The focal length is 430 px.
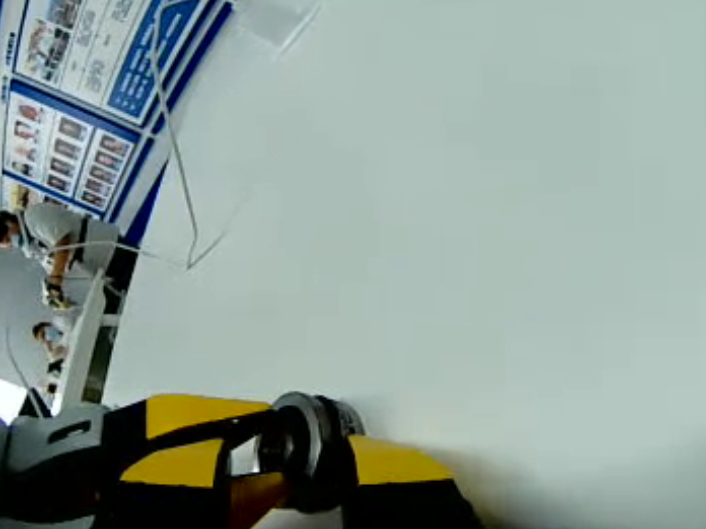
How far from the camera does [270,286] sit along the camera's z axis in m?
0.23

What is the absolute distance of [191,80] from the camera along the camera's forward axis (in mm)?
2250

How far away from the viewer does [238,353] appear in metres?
0.23

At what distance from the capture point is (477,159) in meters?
0.14

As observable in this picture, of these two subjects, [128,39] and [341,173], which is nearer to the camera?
[341,173]

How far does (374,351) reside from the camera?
0.484 ft

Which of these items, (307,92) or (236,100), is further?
(236,100)

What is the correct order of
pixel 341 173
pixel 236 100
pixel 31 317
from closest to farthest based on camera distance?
1. pixel 341 173
2. pixel 236 100
3. pixel 31 317

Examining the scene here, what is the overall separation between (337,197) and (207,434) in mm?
125

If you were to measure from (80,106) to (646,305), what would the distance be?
306.0 centimetres

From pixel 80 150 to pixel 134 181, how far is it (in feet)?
1.64

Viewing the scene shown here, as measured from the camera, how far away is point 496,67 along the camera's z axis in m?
0.14

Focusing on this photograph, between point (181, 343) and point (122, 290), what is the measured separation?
1.95 m

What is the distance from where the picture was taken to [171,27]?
1.93 meters

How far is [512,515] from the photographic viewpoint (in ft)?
0.28

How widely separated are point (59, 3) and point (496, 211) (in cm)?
264.3

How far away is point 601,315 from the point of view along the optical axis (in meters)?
0.09

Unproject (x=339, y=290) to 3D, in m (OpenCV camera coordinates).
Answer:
(-0.005, 0.011, 0.179)

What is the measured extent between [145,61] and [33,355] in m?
3.17

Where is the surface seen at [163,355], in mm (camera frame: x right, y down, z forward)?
(-173, 87, 364)

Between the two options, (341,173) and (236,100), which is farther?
(236,100)

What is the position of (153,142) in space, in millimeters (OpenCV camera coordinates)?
(-1352, -834, 2628)

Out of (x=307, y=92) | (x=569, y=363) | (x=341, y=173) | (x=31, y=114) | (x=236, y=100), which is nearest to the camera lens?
(x=569, y=363)
